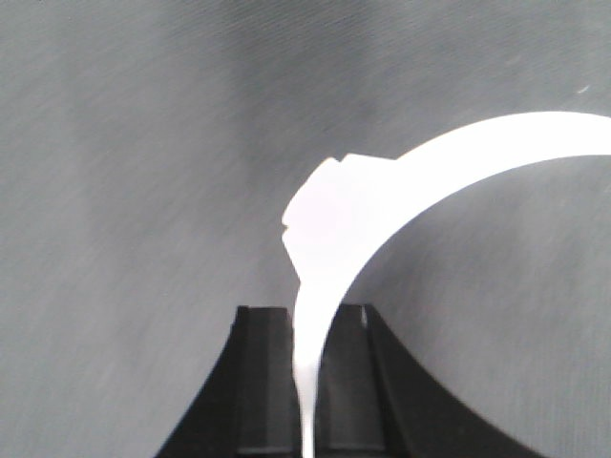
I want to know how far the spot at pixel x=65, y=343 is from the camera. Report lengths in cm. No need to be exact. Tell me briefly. Roughly 20 centimeters from the viewpoint.
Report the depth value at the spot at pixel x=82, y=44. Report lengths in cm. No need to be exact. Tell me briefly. I'd estimate 18 centimeters.
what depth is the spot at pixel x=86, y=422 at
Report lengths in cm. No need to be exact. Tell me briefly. It's about 20 centimeters away.
